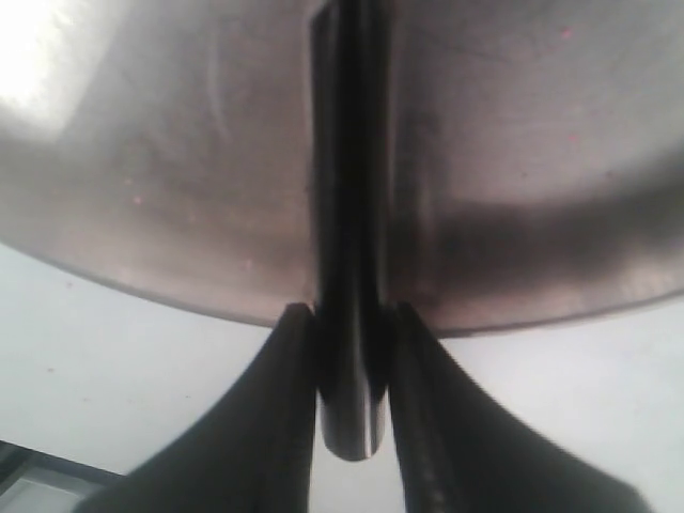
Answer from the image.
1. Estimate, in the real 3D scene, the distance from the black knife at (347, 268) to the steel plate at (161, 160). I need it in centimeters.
5.2
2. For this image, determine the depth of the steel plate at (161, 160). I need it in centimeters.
12.6
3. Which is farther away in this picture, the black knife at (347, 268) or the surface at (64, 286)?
surface at (64, 286)
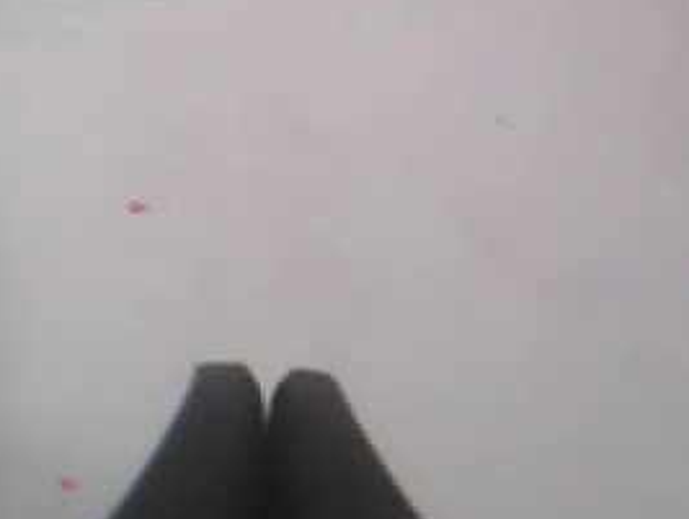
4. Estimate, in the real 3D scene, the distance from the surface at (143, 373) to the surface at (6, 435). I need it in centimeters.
4.0
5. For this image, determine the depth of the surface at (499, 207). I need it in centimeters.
41.6
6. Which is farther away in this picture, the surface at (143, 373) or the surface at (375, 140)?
surface at (375, 140)
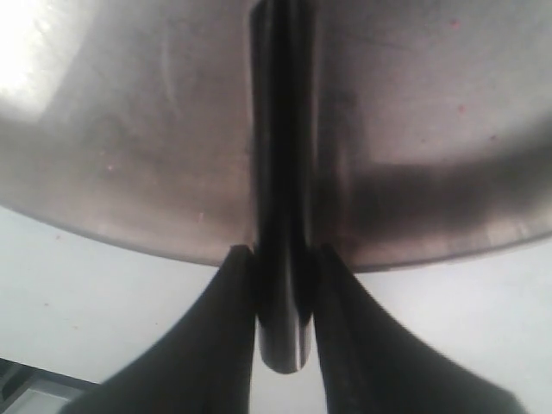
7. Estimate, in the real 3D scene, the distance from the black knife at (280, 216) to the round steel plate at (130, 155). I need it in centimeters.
5.1
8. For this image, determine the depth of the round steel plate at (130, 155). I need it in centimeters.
13.0
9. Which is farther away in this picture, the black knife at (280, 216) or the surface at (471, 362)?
surface at (471, 362)
